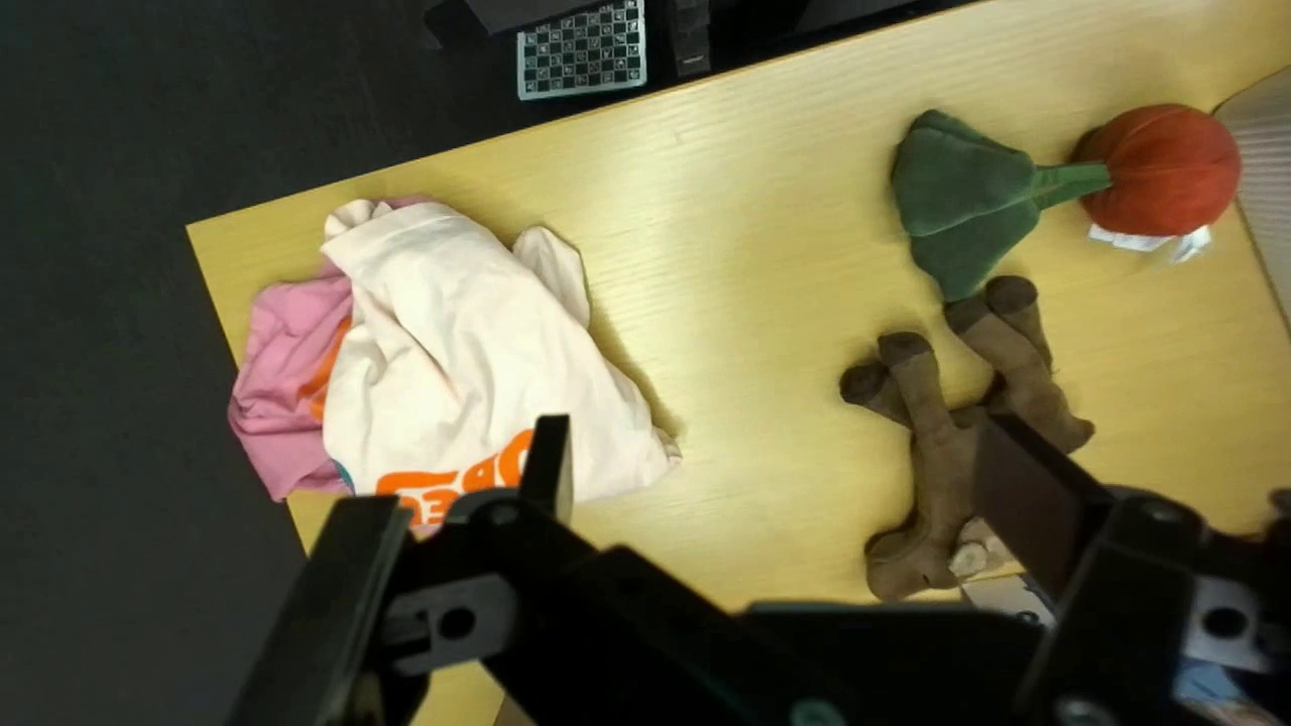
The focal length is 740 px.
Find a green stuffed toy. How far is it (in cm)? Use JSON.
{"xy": [974, 190], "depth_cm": 47.1}
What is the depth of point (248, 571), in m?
1.472
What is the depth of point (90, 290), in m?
1.379
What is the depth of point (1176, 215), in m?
0.440
